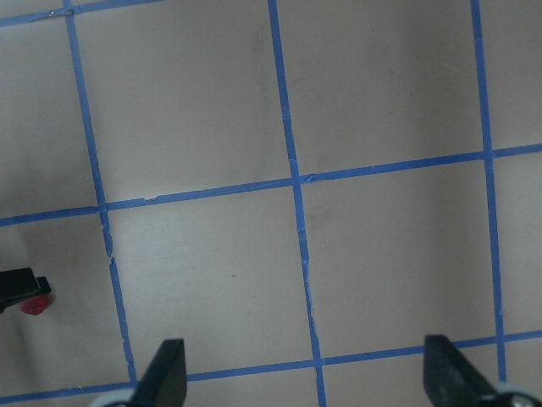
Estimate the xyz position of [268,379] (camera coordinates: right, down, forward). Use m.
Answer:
(-0.004, 0.229, 0.516)

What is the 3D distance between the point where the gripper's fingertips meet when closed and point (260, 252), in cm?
33.6

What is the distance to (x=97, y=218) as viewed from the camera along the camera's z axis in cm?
49.1

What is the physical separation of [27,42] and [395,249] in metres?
0.514

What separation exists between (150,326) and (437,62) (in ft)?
1.585

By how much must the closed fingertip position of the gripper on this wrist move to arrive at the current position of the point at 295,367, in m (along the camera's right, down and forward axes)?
(0.018, 0.154, 0.353)

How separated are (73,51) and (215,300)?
349mm

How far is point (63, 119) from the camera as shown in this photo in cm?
47.7

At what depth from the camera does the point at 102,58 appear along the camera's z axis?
1.539ft

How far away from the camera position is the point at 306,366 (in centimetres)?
51.3

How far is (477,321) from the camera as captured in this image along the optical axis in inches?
19.86

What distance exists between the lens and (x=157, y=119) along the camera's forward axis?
1.565 ft

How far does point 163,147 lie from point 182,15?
0.514 feet

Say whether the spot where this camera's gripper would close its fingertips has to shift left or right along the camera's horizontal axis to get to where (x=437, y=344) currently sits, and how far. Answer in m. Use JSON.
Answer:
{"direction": "right", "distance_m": 0.045}

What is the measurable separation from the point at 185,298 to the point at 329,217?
210 millimetres

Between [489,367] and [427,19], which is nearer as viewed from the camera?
[427,19]

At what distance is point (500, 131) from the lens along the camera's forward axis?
1.561ft

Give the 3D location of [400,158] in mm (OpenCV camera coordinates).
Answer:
(156, -56, 481)

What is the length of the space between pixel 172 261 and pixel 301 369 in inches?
8.59

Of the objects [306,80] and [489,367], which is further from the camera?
[489,367]

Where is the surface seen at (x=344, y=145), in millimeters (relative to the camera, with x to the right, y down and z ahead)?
(88, -73, 479)

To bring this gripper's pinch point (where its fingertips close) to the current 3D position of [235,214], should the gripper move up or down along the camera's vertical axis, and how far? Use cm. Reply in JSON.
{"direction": "up", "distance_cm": 4.5}

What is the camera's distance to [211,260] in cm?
49.7

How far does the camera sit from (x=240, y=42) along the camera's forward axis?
46.6 centimetres
